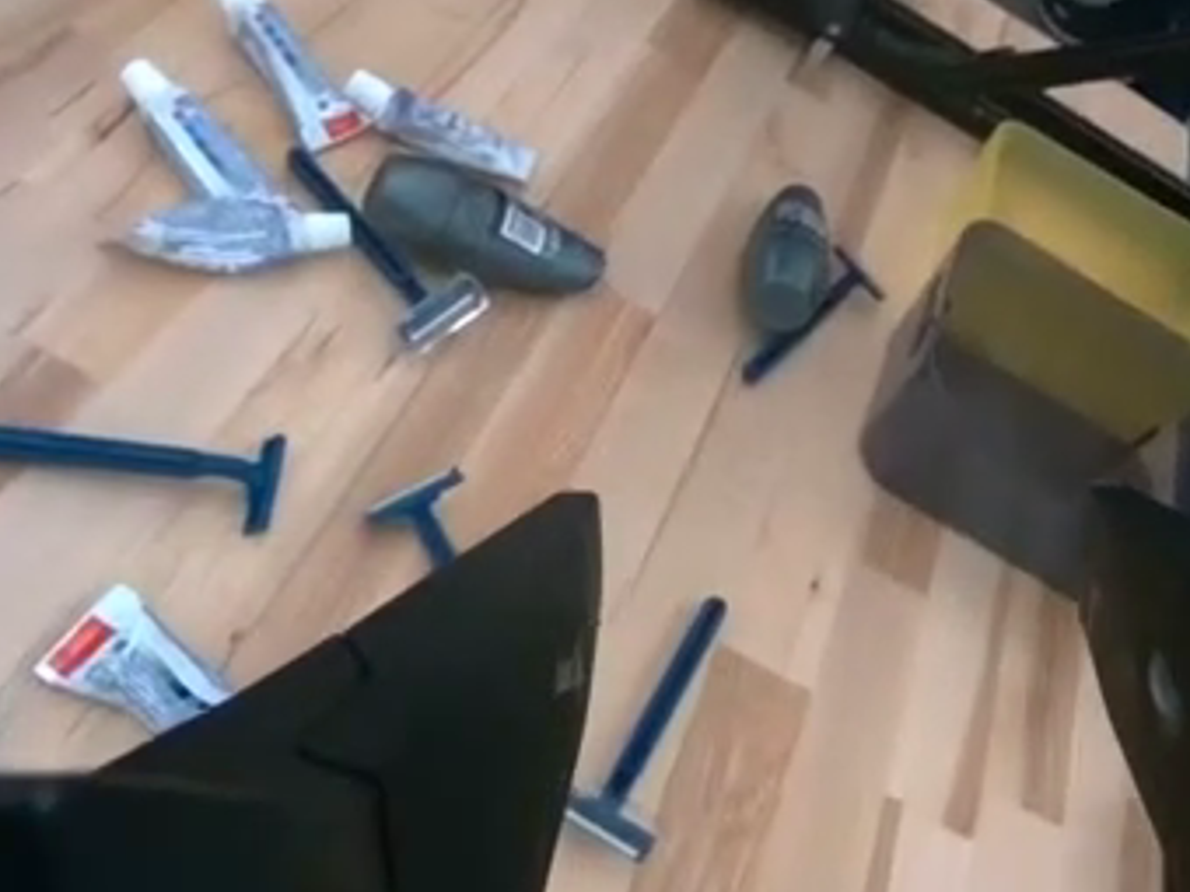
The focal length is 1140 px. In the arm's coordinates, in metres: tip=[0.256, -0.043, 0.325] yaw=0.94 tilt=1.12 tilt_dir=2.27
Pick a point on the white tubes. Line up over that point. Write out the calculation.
White tubes: at (131, 652)
Where the gripper would land: below the picture
Error right in the picture ≈ -0.084 m
Error up in the picture ≈ 0.106 m
Picture right, in the arm's axes = (cos(yaw), sin(yaw)) = (cos(0.94), sin(0.94)) = (0.590, 0.808)
Picture up, in the arm's axes = (-sin(yaw), cos(yaw)) = (-0.808, 0.590)
Move = error right × picture right + error up × picture up = -0.084 × (0.590, 0.808) + 0.106 × (-0.808, 0.590) = (-0.135, -0.005) m
New position = tip + move = (0.256, -0.043) + (-0.135, -0.005) = (0.121, -0.048) m
Distance to move = √((-0.135)² + (-0.005)²) = 0.135 m
Lined up before moving (within 0.02 m)? 0.135 ≥ 0.02, so no
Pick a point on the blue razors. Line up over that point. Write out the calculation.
Blue razors: at (113, 456)
Where the gripper would land: below the picture
Error right in the picture ≈ -0.112 m
Error up in the picture ≈ 0.176 m
Picture right, in the arm's axes = (cos(yaw), sin(yaw)) = (cos(0.94), sin(0.94)) = (0.590, 0.808)
Picture up, in the arm's axes = (-sin(yaw), cos(yaw)) = (-0.808, 0.590)
Move = error right × picture right + error up × picture up = -0.112 × (0.590, 0.808) + 0.176 × (-0.808, 0.590) = (-0.208, 0.013) m
New position = tip + move = (0.256, -0.043) + (-0.208, 0.013) = (0.048, -0.030) m
Distance to move = √((-0.208)² + 0.013²) = 0.208 m
Lined up before moving (within 0.02 m)? 0.208 ≥ 0.02, so no
